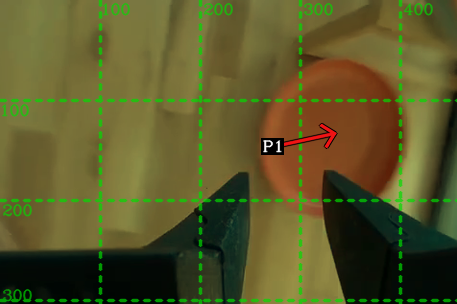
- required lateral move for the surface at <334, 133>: right
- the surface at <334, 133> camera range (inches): 15.9
